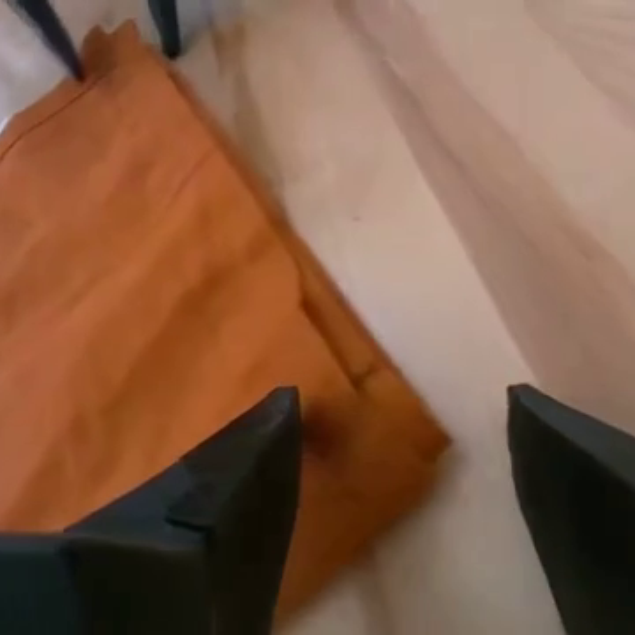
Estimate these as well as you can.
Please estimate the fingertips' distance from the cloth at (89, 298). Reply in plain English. The cloth at (89, 298) lies roughly 0.116 m from the fingertips.
